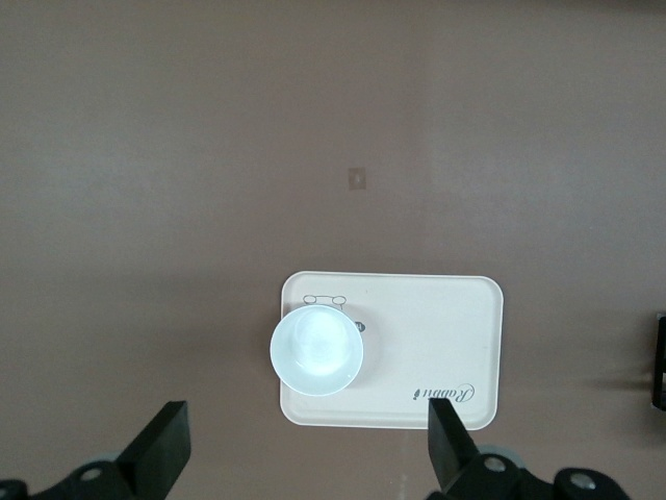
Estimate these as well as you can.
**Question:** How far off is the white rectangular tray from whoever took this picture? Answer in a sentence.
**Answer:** It's about 56.6 cm away.

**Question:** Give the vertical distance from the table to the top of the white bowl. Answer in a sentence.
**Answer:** Its top is 4.8 cm up.

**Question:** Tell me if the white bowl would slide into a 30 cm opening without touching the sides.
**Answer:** Yes.

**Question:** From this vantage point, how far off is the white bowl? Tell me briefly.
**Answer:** Approximately 55.3 cm.

